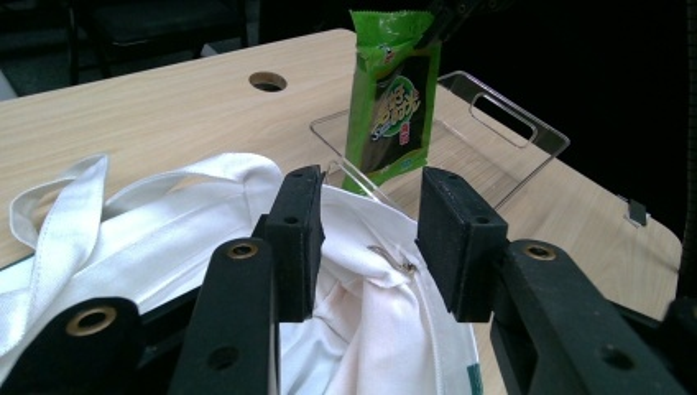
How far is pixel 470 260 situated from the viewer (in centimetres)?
8.1

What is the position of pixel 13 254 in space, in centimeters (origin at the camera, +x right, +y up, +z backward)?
(-23.8, -4.0, -25.2)

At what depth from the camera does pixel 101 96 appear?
381 mm

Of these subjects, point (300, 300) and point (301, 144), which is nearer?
point (300, 300)

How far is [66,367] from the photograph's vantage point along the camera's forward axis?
50mm

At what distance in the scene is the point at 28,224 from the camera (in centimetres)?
25.7

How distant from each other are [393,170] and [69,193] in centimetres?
24.5

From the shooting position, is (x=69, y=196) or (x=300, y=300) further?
(x=69, y=196)

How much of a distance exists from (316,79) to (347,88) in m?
0.046

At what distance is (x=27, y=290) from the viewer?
150 millimetres

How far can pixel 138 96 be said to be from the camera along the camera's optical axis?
15.56 inches

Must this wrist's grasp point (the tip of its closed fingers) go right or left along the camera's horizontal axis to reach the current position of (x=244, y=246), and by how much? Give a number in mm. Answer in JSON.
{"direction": "left", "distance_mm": 32}

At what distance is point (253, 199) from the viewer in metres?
0.211

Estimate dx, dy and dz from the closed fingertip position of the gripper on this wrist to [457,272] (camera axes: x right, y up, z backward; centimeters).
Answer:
(1.6, -1.5, 2.8)

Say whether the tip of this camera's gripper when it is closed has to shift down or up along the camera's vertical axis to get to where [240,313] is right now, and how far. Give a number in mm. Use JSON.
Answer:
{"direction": "down", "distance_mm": 17}

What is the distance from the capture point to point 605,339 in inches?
2.09

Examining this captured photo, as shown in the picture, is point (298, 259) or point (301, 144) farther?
point (301, 144)

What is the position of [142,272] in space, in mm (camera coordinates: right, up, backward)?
(-108, -39, -185)

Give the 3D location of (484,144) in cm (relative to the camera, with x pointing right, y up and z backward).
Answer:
(18.6, 7.4, -48.9)

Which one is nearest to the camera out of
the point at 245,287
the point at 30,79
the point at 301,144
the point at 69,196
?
the point at 245,287

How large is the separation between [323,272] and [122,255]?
0.134 m

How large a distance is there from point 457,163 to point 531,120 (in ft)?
0.313

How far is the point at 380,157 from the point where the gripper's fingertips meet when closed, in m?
0.210

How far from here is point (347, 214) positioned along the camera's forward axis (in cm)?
24.8

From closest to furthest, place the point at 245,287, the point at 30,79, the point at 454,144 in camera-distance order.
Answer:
1. the point at 245,287
2. the point at 454,144
3. the point at 30,79

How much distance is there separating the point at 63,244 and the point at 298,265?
158mm

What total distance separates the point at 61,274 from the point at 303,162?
24.9 cm
